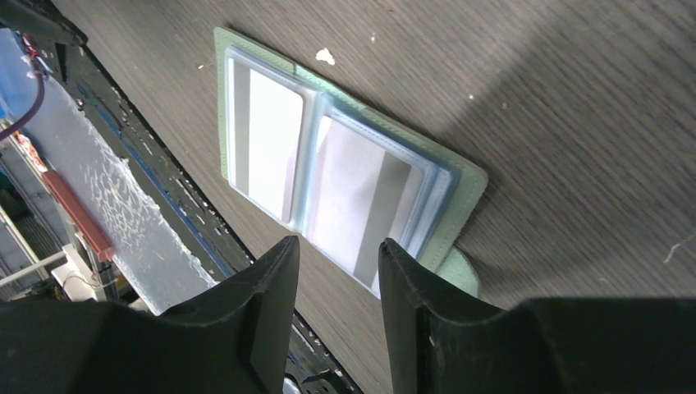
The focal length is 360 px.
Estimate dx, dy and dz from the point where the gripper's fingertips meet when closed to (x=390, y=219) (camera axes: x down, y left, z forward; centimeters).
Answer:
(-1.0, -2.4, 1.1)

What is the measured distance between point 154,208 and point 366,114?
13.34 inches

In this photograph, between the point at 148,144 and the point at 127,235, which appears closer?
the point at 148,144

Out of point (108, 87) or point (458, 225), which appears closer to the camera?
point (458, 225)

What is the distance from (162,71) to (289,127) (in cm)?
14.2

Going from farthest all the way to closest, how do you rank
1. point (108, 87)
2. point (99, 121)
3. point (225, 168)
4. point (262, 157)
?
point (99, 121)
point (108, 87)
point (225, 168)
point (262, 157)

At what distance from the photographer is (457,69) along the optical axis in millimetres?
122

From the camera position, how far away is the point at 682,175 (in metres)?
0.096

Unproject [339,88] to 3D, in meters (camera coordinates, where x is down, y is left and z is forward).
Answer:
(-0.050, 0.002, 0.157)

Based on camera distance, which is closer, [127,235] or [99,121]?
[99,121]

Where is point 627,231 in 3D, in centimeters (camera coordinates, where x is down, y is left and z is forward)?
(1.0, -9.0, 11.1)

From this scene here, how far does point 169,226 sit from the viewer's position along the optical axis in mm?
395

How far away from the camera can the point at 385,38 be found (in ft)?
0.440

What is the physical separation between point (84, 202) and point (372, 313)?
0.666 metres

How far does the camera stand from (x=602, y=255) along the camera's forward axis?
0.119m

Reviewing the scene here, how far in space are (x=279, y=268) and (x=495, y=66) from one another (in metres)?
0.093

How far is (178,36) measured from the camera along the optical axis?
22.2 cm

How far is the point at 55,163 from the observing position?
2.197ft

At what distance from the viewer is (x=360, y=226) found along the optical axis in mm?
175

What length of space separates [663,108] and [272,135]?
0.155m

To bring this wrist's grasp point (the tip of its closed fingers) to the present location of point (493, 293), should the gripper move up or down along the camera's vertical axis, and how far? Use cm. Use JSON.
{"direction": "down", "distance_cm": 2.3}

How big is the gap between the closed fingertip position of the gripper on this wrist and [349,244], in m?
0.039

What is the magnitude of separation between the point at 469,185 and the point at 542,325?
0.342 ft

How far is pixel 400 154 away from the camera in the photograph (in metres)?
0.140

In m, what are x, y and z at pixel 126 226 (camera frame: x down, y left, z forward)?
(0.037, 0.329, 0.534)

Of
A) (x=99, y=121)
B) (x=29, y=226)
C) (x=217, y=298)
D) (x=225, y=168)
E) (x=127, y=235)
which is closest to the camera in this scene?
(x=217, y=298)

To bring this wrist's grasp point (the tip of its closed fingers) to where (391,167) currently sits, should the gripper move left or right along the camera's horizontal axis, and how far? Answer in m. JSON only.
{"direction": "right", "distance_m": 0.022}
